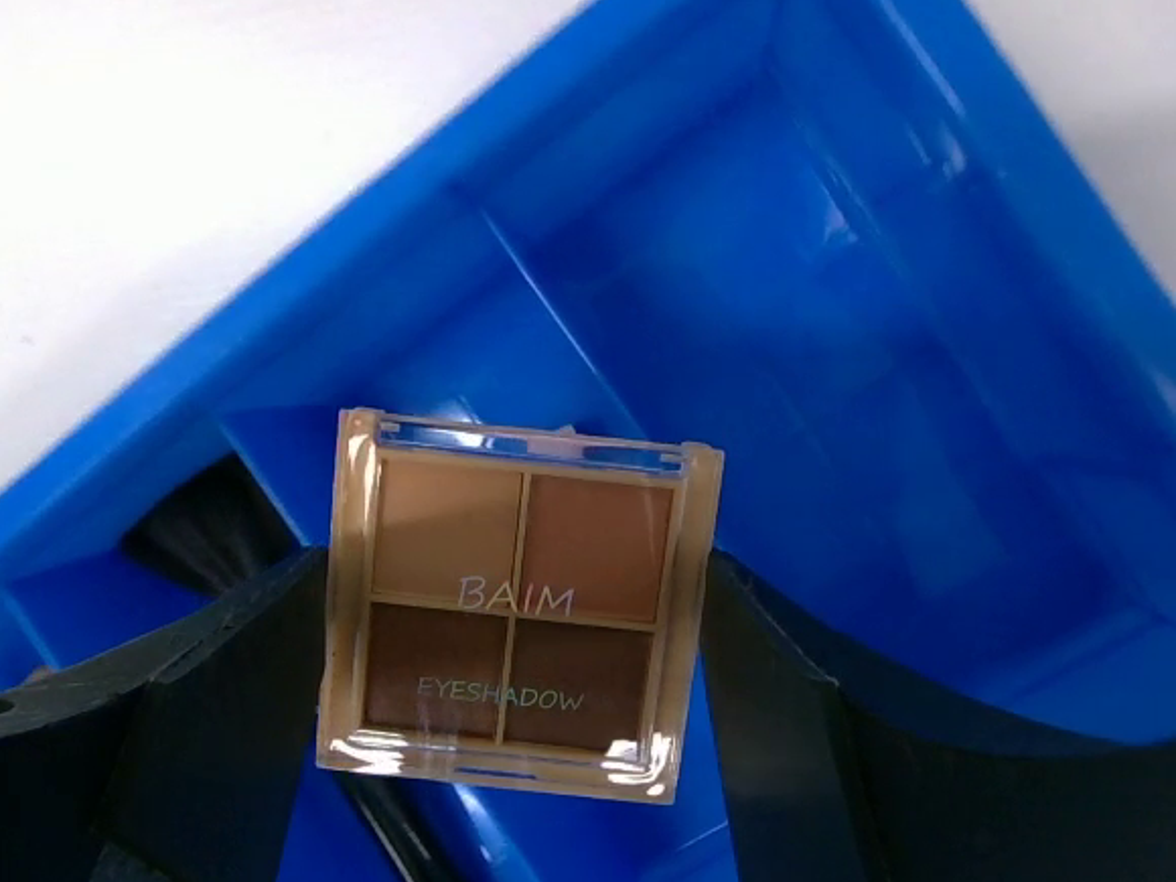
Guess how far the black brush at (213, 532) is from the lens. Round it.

roughly 23 cm

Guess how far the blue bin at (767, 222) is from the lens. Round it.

roughly 22 cm

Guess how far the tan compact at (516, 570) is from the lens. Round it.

roughly 14 cm

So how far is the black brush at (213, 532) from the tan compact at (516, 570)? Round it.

roughly 13 cm

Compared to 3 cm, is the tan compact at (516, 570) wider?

yes

